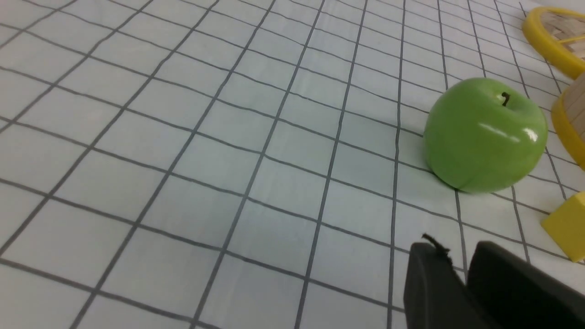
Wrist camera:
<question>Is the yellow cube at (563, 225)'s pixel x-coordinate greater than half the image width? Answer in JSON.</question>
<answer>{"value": "yes"}</answer>
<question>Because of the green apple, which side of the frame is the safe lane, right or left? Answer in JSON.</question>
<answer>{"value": "left"}</answer>
